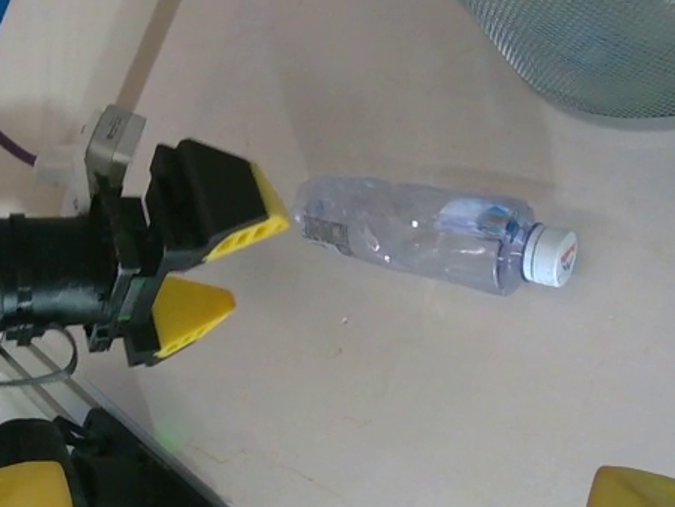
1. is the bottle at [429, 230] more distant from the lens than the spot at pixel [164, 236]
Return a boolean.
True
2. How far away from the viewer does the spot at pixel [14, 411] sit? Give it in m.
Maybe 0.627 m.
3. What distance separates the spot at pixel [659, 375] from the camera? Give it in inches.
Depth: 12.0 in.
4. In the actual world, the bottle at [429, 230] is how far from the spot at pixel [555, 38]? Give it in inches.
About 4.8 in, straight-line.
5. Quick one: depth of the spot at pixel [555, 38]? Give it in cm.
Estimated at 27.5 cm.
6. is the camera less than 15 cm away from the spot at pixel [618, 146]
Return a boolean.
False
